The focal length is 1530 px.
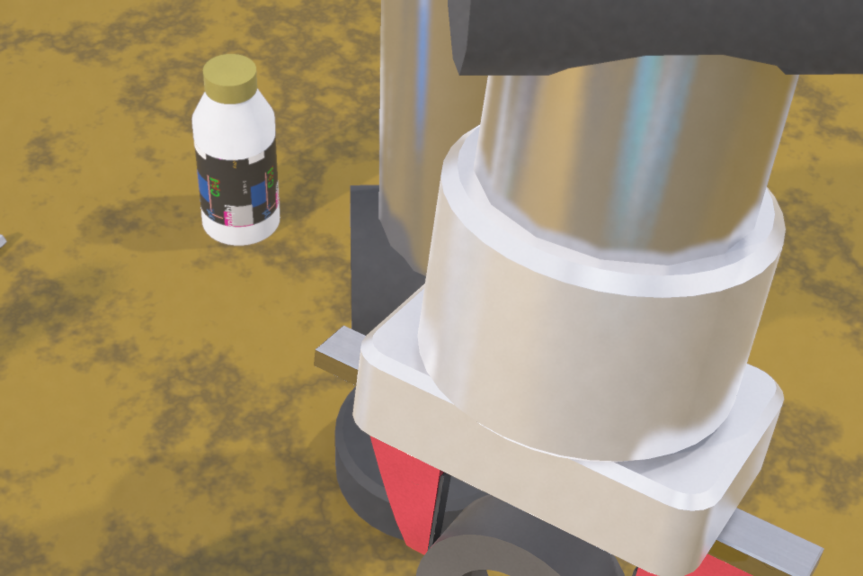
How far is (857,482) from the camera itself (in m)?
0.81

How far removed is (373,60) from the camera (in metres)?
1.06

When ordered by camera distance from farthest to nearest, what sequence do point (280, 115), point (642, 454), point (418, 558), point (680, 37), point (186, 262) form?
point (280, 115), point (186, 262), point (418, 558), point (642, 454), point (680, 37)

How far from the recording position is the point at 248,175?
0.89 meters

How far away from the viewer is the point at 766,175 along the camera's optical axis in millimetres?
303

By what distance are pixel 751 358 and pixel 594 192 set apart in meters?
0.61

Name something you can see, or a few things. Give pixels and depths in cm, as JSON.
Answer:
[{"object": "bottle", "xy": [235, 154], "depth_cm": 87.7}]

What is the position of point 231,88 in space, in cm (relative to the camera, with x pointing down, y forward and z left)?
(-11.1, 85.5, 11.2)

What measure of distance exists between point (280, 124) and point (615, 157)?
0.74 metres

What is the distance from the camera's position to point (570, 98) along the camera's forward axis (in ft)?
0.92

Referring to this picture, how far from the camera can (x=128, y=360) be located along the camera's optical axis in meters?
0.86

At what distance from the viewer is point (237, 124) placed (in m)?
0.87

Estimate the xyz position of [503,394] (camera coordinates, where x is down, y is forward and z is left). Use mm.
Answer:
(22, 314, -15)

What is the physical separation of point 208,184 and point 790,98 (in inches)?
25.16

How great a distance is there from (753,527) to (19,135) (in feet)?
2.45

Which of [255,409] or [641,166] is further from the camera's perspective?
[255,409]

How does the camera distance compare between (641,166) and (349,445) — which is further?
(349,445)

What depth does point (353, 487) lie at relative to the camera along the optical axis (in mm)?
771
